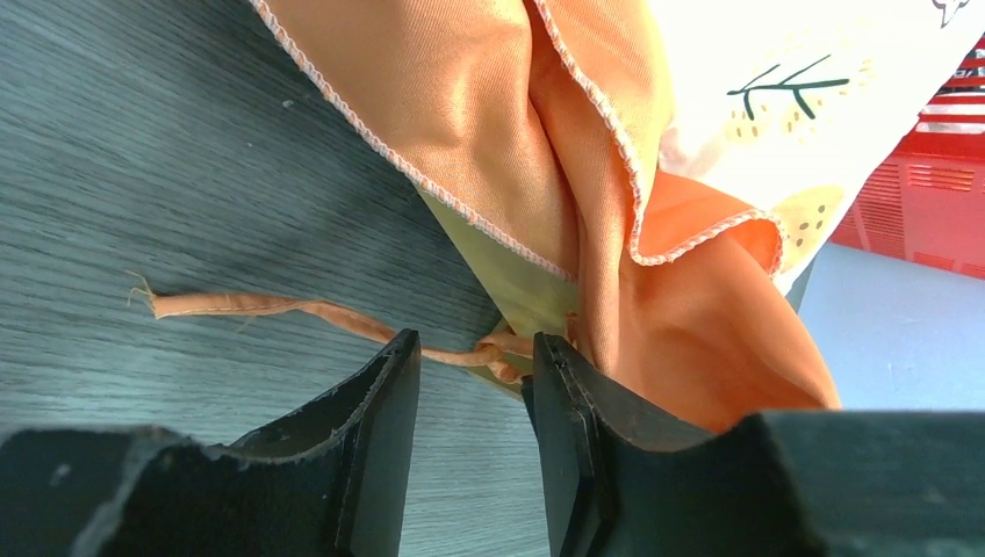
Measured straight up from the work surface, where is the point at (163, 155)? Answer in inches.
Its height is 0.0 inches.
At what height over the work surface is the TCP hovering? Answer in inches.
The tips are 2.8 inches up.
